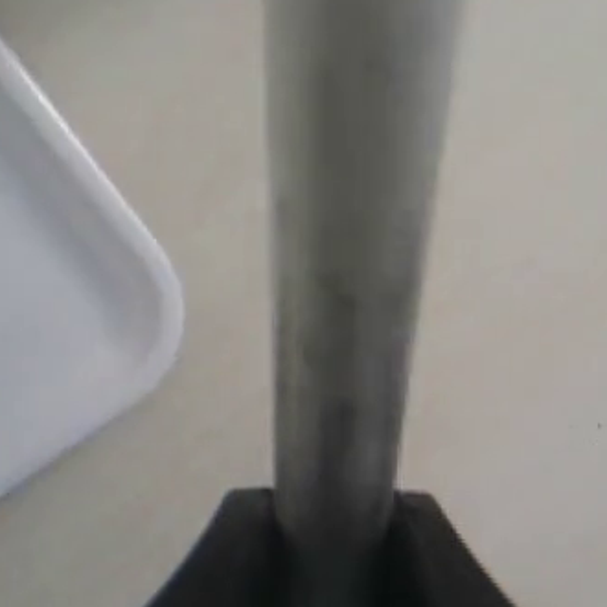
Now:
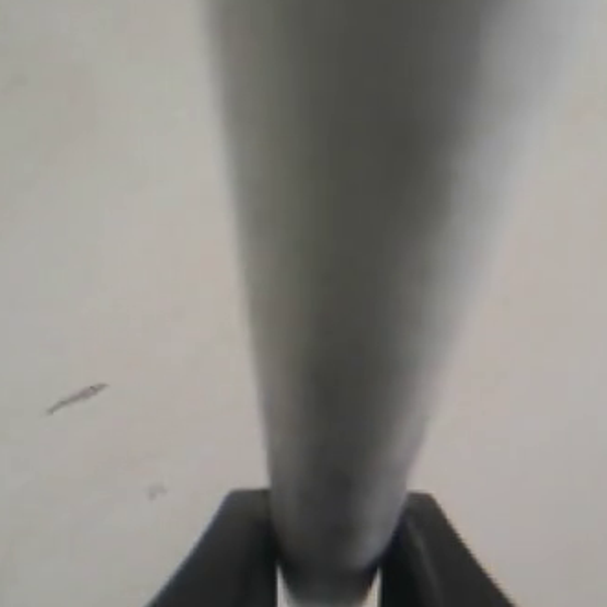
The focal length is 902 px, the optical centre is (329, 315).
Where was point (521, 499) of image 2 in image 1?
out of view
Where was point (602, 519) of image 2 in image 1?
out of view
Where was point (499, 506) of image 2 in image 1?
out of view
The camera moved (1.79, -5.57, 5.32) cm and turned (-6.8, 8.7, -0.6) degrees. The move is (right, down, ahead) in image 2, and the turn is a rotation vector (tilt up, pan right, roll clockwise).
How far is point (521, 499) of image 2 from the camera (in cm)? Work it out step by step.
Match in image 1: out of view, so can't triangulate
Depth ≈ 25.3 cm
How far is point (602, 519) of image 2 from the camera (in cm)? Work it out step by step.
Match in image 1: out of view, so can't triangulate
Depth ≈ 26.6 cm
